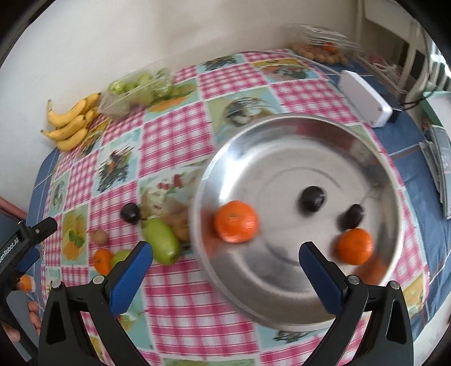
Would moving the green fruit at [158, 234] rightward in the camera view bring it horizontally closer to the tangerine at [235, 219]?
yes
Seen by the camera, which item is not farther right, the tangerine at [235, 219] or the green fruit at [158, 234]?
the green fruit
